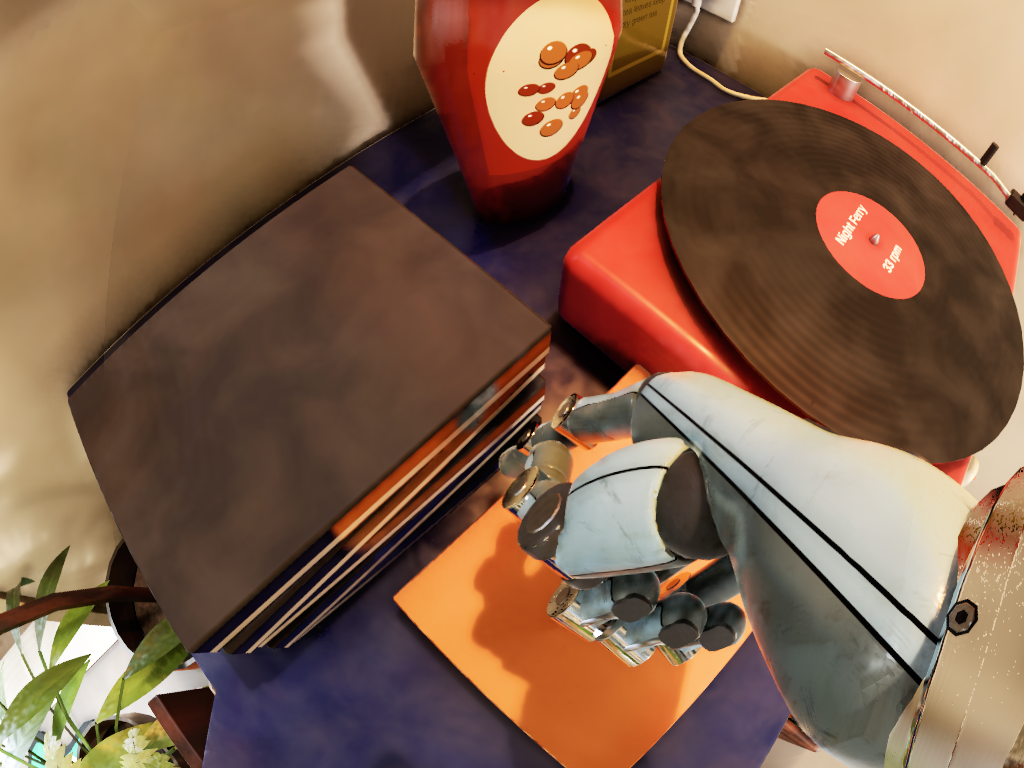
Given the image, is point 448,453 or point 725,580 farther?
point 448,453

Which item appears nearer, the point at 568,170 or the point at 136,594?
the point at 568,170

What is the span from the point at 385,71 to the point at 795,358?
40.6 cm

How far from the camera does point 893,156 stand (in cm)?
31.7

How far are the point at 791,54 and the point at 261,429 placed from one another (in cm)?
59.9

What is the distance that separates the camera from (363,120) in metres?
0.426

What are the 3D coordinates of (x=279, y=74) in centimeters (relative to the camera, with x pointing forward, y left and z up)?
(32.8, 18.1, 24.1)

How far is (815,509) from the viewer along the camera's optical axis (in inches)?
2.46

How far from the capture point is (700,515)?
9.7cm

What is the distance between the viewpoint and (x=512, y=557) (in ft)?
0.829

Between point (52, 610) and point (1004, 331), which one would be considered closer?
point (1004, 331)

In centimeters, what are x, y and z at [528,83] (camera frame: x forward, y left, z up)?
(25.6, -0.9, 16.7)

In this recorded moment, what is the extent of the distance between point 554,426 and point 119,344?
37.7cm

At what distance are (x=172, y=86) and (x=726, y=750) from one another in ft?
1.831

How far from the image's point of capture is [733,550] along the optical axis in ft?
0.259

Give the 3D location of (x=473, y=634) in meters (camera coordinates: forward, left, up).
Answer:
(0.236, 0.019, -0.124)

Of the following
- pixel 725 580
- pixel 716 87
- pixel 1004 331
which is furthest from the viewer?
pixel 716 87

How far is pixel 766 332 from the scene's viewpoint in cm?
24.5

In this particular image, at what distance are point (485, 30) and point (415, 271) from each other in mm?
132

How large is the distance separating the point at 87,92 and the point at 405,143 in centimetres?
28.0

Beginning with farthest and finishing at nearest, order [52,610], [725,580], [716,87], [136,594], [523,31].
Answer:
[716,87] → [136,594] → [52,610] → [523,31] → [725,580]

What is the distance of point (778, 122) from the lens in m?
0.323

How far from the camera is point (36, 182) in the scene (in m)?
0.227
